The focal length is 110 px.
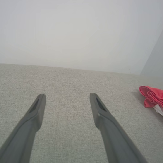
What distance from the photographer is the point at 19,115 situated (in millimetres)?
223

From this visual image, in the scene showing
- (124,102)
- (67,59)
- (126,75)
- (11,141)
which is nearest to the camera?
(11,141)

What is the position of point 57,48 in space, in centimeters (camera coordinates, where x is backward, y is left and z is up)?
(-64.9, 14.0, 19.5)

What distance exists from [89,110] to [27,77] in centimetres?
23.1

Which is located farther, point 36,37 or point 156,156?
point 36,37

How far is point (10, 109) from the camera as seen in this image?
0.231 m

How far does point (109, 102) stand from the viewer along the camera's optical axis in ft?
1.031

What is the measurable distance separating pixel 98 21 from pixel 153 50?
430 mm

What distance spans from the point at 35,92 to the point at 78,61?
1.520 feet

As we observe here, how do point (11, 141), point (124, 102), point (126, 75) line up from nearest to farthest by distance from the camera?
point (11, 141) < point (124, 102) < point (126, 75)

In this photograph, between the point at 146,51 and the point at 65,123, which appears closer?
the point at 65,123

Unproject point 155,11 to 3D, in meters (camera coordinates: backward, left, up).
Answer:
(-0.656, -0.412, 0.389)

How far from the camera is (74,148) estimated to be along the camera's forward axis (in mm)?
195

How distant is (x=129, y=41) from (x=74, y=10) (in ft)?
1.229

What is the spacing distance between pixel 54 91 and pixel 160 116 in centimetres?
29.7

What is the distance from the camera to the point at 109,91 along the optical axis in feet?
1.184

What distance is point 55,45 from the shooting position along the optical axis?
2.097 feet

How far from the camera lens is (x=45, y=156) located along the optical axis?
0.173 metres

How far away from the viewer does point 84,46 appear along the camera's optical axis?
675 millimetres

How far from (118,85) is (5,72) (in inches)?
15.90

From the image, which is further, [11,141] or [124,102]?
[124,102]

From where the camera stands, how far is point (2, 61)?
0.612 m

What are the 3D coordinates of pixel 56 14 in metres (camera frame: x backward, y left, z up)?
(-0.562, 0.128, 0.342)
